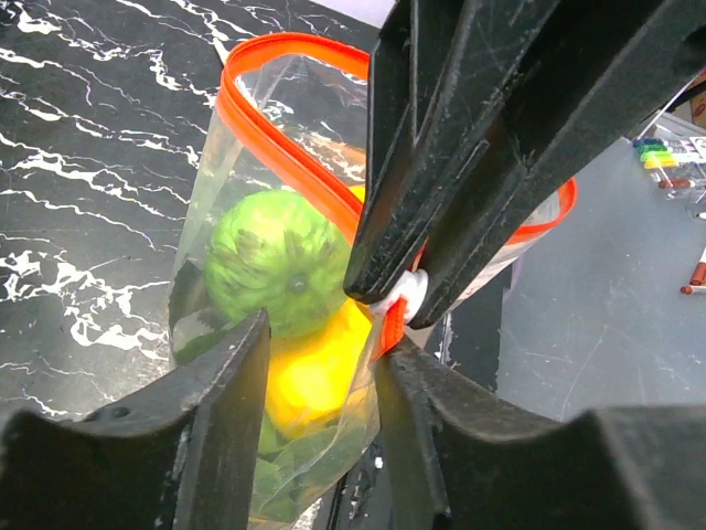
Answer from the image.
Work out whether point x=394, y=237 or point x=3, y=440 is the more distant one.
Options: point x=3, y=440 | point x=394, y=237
point x=394, y=237
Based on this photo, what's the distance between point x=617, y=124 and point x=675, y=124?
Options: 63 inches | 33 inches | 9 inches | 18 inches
33 inches
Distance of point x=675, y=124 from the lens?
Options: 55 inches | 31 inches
31 inches
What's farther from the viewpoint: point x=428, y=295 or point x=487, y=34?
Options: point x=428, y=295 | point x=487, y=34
point x=428, y=295
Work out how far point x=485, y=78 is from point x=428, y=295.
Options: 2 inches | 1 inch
2 inches
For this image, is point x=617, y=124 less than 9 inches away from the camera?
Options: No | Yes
Yes
